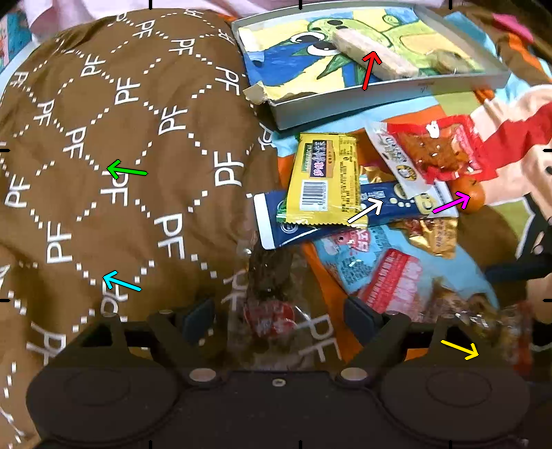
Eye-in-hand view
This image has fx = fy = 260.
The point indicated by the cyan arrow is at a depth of 0.163m.
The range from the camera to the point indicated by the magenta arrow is 0.186m.
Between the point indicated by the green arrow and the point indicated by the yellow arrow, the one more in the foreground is the point indicated by the yellow arrow.
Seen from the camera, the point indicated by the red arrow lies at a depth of 0.221m.
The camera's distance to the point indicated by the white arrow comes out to 0.180m.
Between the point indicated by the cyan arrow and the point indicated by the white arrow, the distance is 0.215m.
